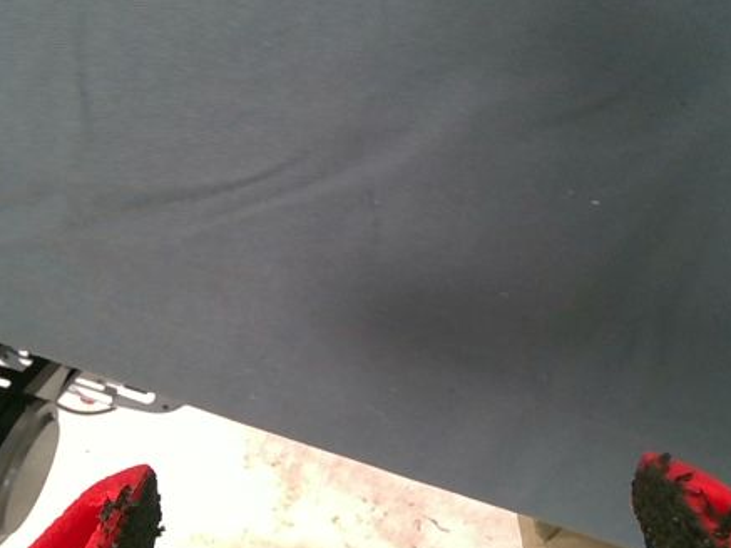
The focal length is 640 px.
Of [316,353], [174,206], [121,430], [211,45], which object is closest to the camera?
[211,45]

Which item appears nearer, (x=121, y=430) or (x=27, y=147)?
(x=27, y=147)

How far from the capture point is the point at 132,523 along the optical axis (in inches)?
3.21

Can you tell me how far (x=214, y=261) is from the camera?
18.9cm

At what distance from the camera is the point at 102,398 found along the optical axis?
1036 mm

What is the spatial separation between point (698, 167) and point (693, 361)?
2.53 inches

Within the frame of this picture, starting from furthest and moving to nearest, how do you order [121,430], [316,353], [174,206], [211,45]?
[121,430]
[316,353]
[174,206]
[211,45]

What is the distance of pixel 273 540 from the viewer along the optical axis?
1835mm

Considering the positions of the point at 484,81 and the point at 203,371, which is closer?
the point at 484,81

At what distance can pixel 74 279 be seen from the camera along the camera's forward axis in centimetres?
19.6

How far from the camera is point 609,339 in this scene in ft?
0.636

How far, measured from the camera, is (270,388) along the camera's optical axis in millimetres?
216

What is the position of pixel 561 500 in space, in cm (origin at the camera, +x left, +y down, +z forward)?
(-7.2, 8.4, 23.5)

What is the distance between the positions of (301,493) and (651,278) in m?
1.653

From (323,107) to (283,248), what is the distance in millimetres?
43

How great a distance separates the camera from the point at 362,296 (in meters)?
0.193

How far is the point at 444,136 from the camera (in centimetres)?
16.4

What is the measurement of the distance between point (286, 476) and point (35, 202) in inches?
62.77

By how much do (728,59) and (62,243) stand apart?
18.1 centimetres

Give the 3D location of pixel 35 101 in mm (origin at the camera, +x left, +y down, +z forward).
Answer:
(86, -45, 166)

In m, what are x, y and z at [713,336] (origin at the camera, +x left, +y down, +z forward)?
(-0.102, 0.019, 0.190)

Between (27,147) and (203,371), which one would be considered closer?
(27,147)

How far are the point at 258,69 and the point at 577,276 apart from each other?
0.337 feet
